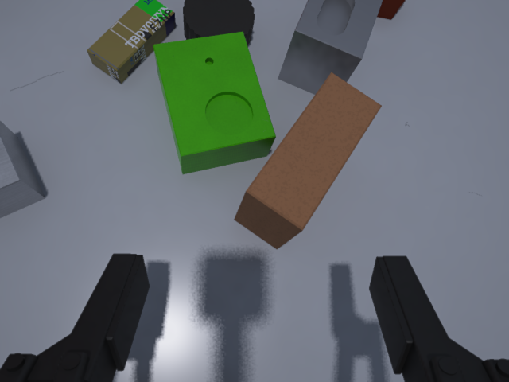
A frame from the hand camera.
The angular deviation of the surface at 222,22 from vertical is 90°.
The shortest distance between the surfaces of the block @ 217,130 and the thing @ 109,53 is 1.2 centimeters.
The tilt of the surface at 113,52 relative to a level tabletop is 0°.
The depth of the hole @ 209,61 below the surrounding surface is 0.4 centimeters.
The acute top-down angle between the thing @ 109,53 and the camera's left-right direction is 56°.
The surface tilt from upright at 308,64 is 0°.
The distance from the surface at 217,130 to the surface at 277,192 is 5.8 centimeters.
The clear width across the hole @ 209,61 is 0.5 centimeters.
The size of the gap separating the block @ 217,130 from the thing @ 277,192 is 0.6 centimeters.
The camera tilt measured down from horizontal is 72°.
